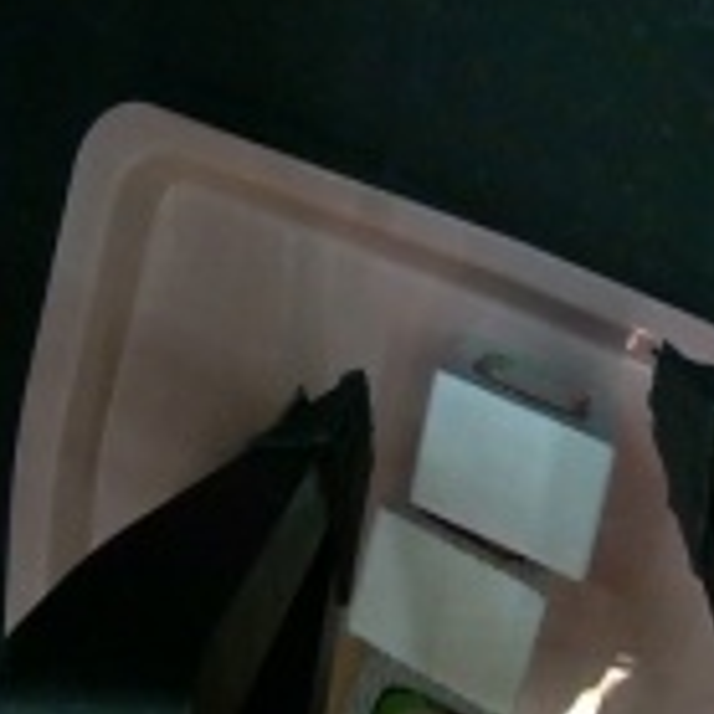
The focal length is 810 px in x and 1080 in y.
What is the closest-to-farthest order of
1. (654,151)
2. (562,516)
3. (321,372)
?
1. (562,516)
2. (654,151)
3. (321,372)

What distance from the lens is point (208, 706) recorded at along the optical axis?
0.077 m

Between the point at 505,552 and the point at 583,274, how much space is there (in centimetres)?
5.5

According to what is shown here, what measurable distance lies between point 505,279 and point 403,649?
0.234 ft

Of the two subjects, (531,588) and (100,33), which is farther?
(100,33)

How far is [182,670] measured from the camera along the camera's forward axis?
0.247ft

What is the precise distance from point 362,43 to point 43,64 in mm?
98

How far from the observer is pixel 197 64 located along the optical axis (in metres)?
0.231

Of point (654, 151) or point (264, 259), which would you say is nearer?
point (654, 151)

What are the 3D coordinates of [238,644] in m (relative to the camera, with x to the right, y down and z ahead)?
(-0.012, 0.022, 0.085)

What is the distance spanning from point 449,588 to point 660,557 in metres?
0.066

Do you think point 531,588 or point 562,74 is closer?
point 531,588

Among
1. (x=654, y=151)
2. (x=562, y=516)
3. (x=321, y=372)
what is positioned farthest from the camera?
(x=321, y=372)

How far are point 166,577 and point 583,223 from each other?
14.5 cm

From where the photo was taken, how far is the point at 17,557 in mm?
249

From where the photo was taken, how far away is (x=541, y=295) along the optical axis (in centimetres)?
19.7

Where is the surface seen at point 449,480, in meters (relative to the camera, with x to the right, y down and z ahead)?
(0.020, 0.019, 0.171)

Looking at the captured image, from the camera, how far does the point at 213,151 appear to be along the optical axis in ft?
0.717

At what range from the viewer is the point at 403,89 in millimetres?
214

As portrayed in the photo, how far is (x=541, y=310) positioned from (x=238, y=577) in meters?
0.133

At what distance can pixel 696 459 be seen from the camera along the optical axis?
121mm

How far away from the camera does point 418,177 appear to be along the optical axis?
0.215 m

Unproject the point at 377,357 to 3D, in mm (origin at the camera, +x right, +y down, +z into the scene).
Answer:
(6, 0, 221)
